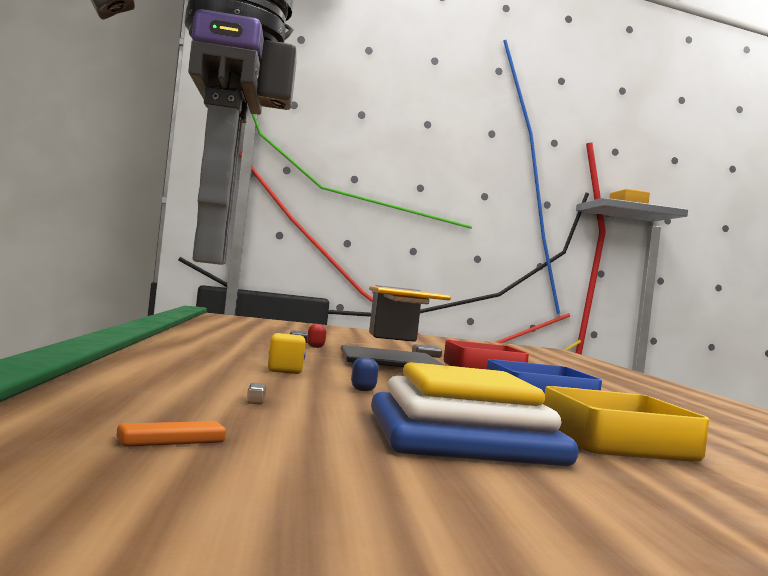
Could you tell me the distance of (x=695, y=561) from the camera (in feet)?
0.98

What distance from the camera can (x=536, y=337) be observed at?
2632mm

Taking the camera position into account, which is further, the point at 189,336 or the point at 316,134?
the point at 316,134

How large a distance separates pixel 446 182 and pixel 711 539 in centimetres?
230.5

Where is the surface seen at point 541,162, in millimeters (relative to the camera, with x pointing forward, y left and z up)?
(2617, -634, 505)

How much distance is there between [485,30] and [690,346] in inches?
60.88

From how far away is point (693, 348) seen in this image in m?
2.72

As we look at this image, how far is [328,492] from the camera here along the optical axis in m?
0.34

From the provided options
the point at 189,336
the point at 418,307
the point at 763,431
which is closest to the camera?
the point at 763,431

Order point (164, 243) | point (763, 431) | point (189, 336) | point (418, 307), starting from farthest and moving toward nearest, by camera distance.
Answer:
point (164, 243) → point (189, 336) → point (418, 307) → point (763, 431)

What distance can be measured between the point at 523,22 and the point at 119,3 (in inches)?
97.08

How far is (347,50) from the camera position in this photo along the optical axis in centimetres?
250.7

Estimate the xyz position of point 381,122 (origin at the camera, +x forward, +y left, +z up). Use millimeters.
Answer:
(2530, 10, 644)

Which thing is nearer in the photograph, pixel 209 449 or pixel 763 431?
pixel 209 449

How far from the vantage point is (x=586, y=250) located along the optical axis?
8.694 ft

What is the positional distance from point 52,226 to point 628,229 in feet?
8.61

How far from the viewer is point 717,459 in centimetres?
52.0

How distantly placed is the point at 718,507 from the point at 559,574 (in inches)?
6.91

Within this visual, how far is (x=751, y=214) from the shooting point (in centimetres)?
273.9

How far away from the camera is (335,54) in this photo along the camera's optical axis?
2.50m

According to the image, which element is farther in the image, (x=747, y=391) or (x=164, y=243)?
(x=747, y=391)

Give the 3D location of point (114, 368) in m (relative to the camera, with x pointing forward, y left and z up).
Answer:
(0.621, 0.257, -0.077)

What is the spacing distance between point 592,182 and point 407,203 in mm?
763
